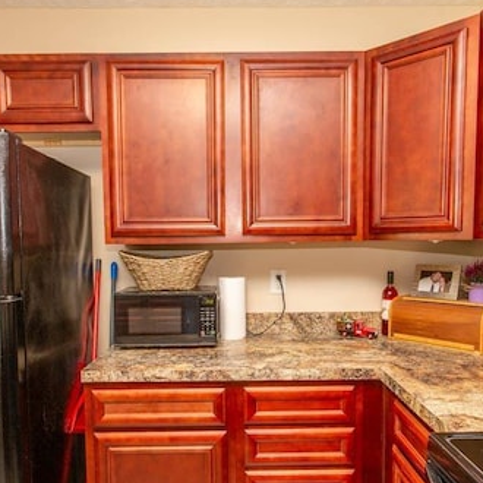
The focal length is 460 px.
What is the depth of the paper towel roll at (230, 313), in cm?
205.3
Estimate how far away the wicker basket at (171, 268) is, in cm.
192.4
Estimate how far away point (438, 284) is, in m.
2.076
